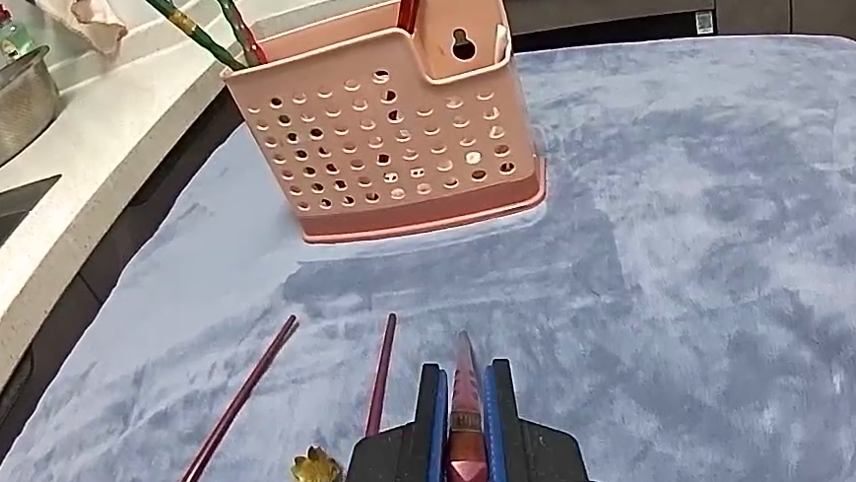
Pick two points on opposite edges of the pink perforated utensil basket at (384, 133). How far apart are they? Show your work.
Real span ≈ 16.0 cm
Edge pixels: (355, 10), (412, 232)
Span in pixels = √((412 − 355)² + (232 − 10)²) = 229 px
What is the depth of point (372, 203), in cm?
41.9
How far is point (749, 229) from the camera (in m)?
0.329
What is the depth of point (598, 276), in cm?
33.7
